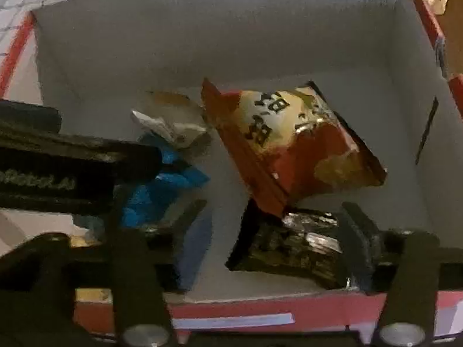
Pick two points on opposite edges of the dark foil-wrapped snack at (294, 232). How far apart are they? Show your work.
Actual size ≈ 3.9 cm
Edge pixels: (286, 275), (299, 209)
Size in pixels = √((299 - 286)² + (275 - 209)²) = 67 px
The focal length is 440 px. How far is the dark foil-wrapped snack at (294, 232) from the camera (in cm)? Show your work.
Depth = focal length × actual size / size in pixels = 440 × 3.9 / 67 = 25.6 cm
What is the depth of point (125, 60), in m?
0.330
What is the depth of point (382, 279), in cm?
8.8
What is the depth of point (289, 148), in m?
0.232
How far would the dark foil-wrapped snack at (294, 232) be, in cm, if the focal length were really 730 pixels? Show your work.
Depth = focal length × actual size / size in pixels = 730 × 3.9 / 67 = 42.5 cm
